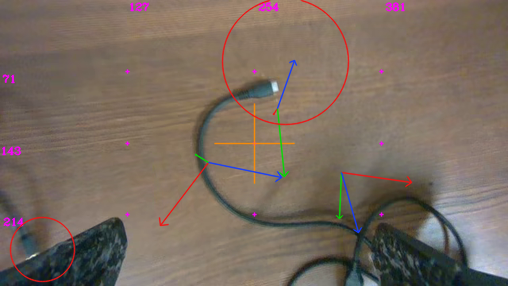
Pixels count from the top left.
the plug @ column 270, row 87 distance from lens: 29.2 cm
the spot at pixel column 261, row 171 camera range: 29.5 cm
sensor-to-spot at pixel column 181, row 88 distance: 28.8 cm
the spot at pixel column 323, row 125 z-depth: 30.9 cm
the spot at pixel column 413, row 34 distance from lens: 33.4 cm
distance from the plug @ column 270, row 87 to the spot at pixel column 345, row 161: 12.6 cm
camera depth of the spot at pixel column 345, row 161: 31.0 cm
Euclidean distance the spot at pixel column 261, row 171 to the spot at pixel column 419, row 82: 23.6 cm
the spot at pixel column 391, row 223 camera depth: 31.3 cm
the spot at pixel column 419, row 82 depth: 33.1 cm
